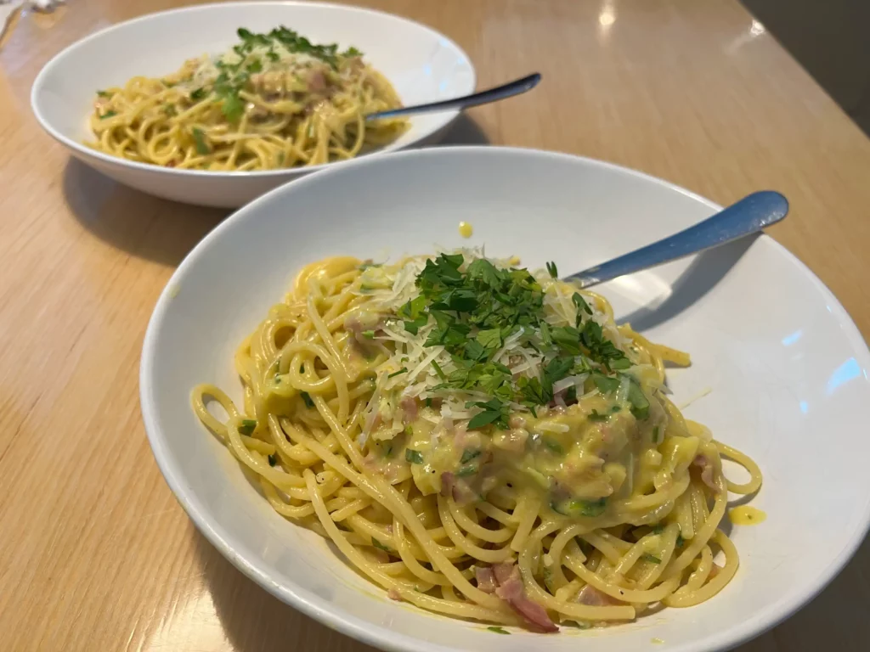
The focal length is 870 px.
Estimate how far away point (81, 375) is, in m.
0.342
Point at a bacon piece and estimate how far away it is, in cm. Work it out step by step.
Pixel: (520, 598)
Opposite edges: (495, 565), (548, 631)
Size in the image = √((548 - 495)² + (631 - 565)²) = 85 px
Real size ≈ 2.5 cm
Distance = focal length × real size / size in the image = 870 × 2.5 / 85 = 25.6 cm
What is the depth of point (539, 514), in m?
0.278
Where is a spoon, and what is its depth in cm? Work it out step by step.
Pixel: (695, 238)
Opposite edges: (565, 279), (788, 201)
Size in the image = √((788 - 565)² + (279 - 201)²) = 236 px
Real size ≈ 9.5 cm
Distance = focal length × real size / size in the image = 870 × 9.5 / 236 = 35.0 cm
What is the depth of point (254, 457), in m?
0.292
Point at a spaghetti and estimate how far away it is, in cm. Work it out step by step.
Pixel: (479, 441)
Opposite edges: (240, 350), (736, 553)
Size in the image = √((736 - 240)² + (553 - 350)²) = 536 px
Real size ≈ 17.5 cm
Distance = focal length × real size / size in the image = 870 × 17.5 / 536 = 28.4 cm
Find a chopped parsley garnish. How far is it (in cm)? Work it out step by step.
Pixel: (504, 323)
Opposite edges: (417, 296), (648, 402)
Size in the image = √((648 - 417)² + (402 - 296)²) = 254 px
Real size ≈ 8.5 cm
Distance = focal length × real size / size in the image = 870 × 8.5 / 254 = 29.1 cm
